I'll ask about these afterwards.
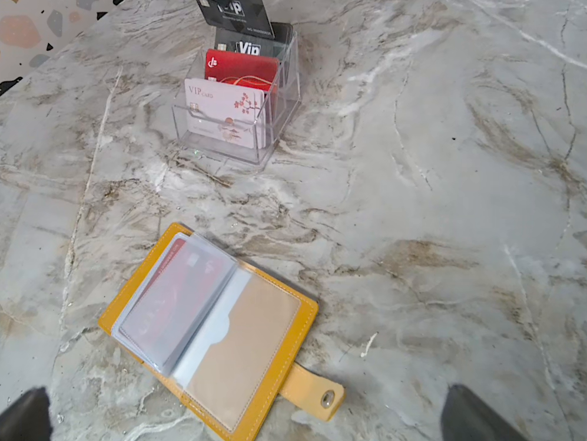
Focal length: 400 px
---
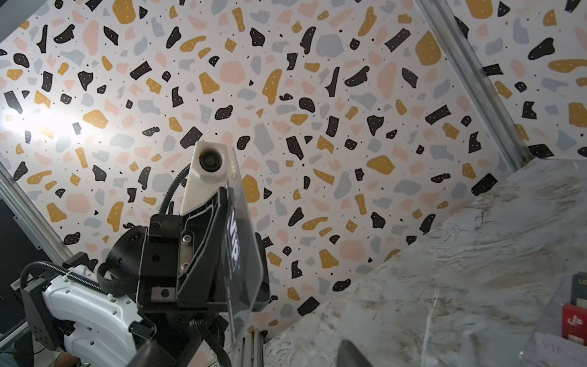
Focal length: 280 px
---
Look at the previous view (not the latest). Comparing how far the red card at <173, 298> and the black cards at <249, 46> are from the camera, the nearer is the red card.
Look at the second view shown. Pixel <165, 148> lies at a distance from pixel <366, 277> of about 55.0 cm.
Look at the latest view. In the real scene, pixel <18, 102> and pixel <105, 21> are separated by 28.8 cm, point to point.
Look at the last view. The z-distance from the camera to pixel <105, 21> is 61.8 cm.
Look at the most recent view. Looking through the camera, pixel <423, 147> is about 72.0 cm away.
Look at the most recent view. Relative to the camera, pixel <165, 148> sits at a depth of 66.0 cm.
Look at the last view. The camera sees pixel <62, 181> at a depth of 62.8 cm.
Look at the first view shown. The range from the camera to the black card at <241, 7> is 34.4 cm.
